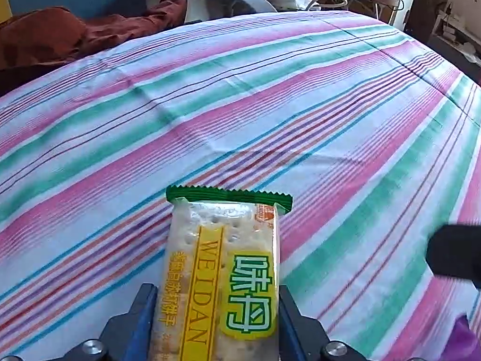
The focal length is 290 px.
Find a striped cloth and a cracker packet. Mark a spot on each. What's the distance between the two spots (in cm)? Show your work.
Striped cloth: at (26, 229), depth ≈ 13.9 cm
Cracker packet: at (213, 348), depth ≈ 9.2 cm
Gap in the image plane ≈ 11.1 cm
Depth gap = 13.9 - 9.2 = 4.7 cm
Total distance = √(gap in the image plane² + depth gap²) = √(11.1² + 4.7²) = 12.1 cm
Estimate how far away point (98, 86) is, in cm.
21.6
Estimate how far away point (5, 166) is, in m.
0.165
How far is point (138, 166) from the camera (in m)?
0.167
